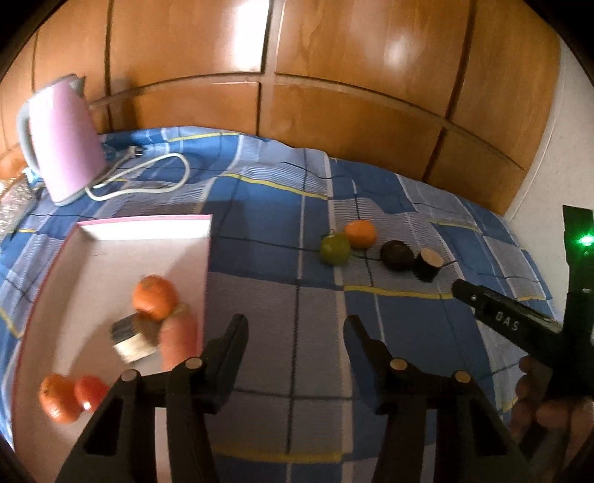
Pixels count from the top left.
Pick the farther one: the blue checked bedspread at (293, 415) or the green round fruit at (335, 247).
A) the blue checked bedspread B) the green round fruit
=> B
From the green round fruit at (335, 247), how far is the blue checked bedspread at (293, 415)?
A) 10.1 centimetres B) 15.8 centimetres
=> B
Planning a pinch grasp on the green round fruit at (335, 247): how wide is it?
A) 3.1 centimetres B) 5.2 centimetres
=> A
